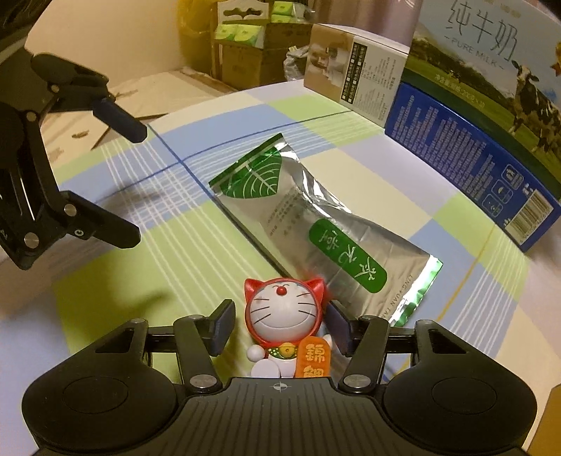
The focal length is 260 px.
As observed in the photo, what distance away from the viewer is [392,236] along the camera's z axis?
0.568ft

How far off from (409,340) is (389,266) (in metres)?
0.089

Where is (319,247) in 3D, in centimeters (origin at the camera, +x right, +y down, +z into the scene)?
(2.6, 0.3, 16.8)

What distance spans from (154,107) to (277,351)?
1120 millimetres

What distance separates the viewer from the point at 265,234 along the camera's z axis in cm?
19.1

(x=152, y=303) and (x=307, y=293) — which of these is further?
(x=152, y=303)

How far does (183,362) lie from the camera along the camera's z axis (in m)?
0.065

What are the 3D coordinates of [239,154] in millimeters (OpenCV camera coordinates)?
(-43, -97, 277)

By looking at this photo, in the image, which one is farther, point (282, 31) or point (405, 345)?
point (282, 31)

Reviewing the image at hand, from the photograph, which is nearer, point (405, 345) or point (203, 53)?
point (405, 345)

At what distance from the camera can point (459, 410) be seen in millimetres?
39

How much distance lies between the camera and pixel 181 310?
0.548 feet

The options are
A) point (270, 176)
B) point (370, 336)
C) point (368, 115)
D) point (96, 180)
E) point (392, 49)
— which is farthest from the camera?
point (368, 115)

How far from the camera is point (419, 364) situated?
0.059 m

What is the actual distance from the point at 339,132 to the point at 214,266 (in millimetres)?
254

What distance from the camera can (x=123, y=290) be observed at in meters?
0.170

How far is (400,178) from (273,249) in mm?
194

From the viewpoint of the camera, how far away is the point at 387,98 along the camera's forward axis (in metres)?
0.321

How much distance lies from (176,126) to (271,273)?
24.8 cm

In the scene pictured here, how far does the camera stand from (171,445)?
3.5cm

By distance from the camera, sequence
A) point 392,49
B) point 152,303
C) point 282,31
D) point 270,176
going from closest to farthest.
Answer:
point 152,303, point 270,176, point 392,49, point 282,31

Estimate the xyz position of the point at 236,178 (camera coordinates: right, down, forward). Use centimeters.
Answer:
(-3.6, -5.5, 21.7)

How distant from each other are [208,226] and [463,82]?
1.091ft
